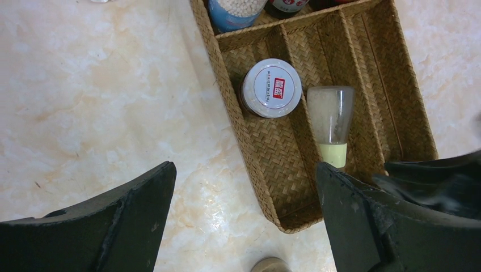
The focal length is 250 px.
closer one? the brown tray seen at (340, 42) / the white-lidded jar seen at (269, 93)
A. the brown tray
B. the white-lidded jar

B. the white-lidded jar

what's the real distance the brown tray seen at (340, 42) to the white-lidded jar seen at (269, 93)
Round it.

6 inches

